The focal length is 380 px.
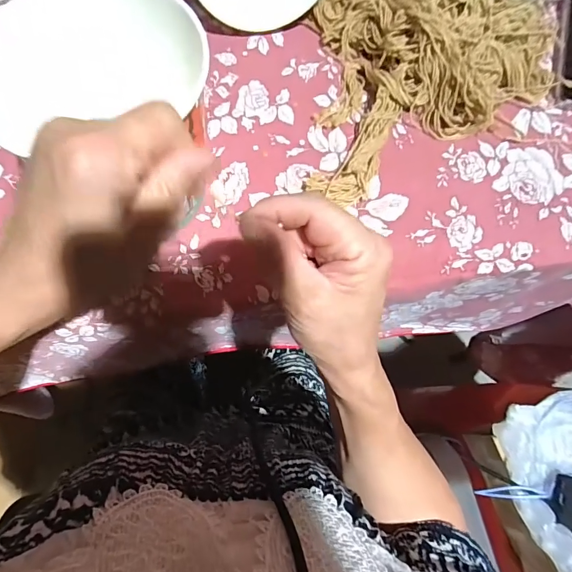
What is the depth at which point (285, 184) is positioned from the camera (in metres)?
0.400

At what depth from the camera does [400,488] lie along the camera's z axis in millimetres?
281

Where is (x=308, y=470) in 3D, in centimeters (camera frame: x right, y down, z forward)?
(1.5, 13.3, 26.0)

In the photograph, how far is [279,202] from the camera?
20.8 centimetres

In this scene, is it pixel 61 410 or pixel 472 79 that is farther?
pixel 61 410

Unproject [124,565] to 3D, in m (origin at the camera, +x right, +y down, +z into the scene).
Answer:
(-0.076, 0.132, 0.156)

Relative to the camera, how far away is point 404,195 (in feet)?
1.331

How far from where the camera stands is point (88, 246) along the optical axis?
15.2 cm

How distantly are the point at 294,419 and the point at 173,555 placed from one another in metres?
0.369

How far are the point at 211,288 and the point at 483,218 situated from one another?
270 mm

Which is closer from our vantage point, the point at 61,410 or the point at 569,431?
the point at 569,431

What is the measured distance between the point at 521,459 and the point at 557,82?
435 mm

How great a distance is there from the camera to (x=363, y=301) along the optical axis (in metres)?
0.213

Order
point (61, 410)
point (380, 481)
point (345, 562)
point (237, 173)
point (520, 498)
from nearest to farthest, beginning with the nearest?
1. point (345, 562)
2. point (380, 481)
3. point (237, 173)
4. point (520, 498)
5. point (61, 410)

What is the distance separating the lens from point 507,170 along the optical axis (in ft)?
1.396

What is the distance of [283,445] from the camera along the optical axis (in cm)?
45.5

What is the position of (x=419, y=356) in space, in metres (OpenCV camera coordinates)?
(0.392, 0.221, 1.177)

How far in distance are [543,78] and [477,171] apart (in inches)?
5.03

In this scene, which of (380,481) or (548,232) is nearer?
(380,481)

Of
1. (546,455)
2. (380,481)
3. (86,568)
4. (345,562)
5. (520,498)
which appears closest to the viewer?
(86,568)

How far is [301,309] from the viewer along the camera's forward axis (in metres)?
0.209

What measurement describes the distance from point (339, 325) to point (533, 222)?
29.0 centimetres

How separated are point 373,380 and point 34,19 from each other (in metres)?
0.353
